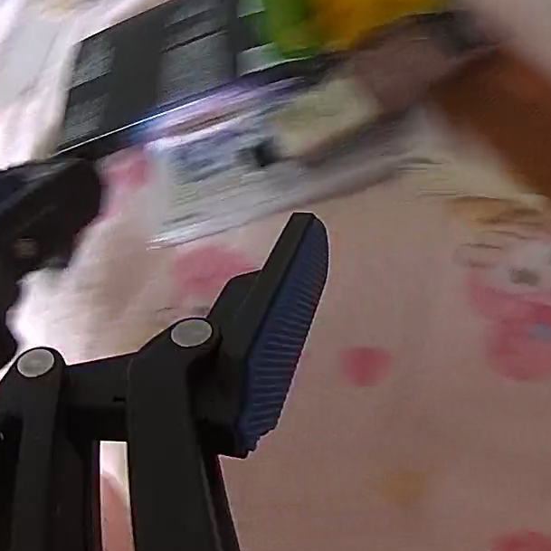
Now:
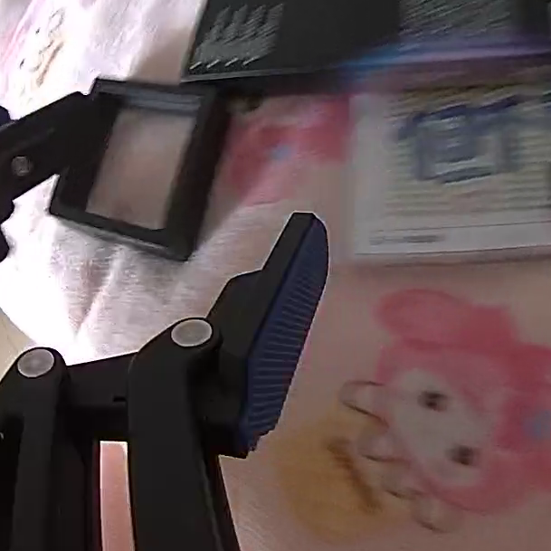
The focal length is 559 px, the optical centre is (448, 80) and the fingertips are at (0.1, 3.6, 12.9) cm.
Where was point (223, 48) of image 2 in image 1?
[75, 130]
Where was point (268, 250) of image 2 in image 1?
[111, 248]
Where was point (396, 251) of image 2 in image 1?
[178, 228]
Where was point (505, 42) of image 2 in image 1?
[219, 85]
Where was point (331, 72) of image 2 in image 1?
[130, 129]
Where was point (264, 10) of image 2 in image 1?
[96, 100]
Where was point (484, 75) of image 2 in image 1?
[217, 108]
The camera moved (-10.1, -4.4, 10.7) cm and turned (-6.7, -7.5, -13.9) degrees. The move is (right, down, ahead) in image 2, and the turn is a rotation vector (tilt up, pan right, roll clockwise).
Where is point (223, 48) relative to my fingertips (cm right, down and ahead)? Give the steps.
Same point in image 1: (75, 130)
Lens distortion: too large to triangulate
Depth by eye ≈ 21.5 cm
Right of the camera ≈ -9.2 cm
Down from the camera ≈ -1.3 cm
From the fingertips = (right, down, depth) - fingertips = (-9.2, -1.3, 21.5) - (0.1, 3.6, 12.9) = (-9.3, -4.9, 8.6) cm
Between the fingers? no
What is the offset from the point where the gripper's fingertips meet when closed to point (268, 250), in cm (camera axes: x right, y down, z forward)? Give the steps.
Same point in image 1: (111, 248)
Lens distortion: large, but it mostly cancels out here
Without the rotation = (111, 248) rotated by (6.7, 7.5, 13.9) degrees = (189, 101)
Shift in y = 101 - 250 = -149 px
Pixels from centre = 101 - 80 = 21 px
Depth = (focal length × move down - pixels from centre × move ahead) / shift = (559 × (-4.4) - 21 × 10.7) / (-149) = (-2459.6 - 224.7) / (-149) = -2684.3 / (-149) = 18.0 cm
Right of the camera ≈ -6.2 cm
Down from the camera ≈ 5.9 cm
From the fingertips = (right, down, depth) - fingertips = (-6.2, 5.9, 18.0) - (0.1, 3.6, 12.9) = (-6.3, 2.3, 5.1) cm
Between the fingers? no
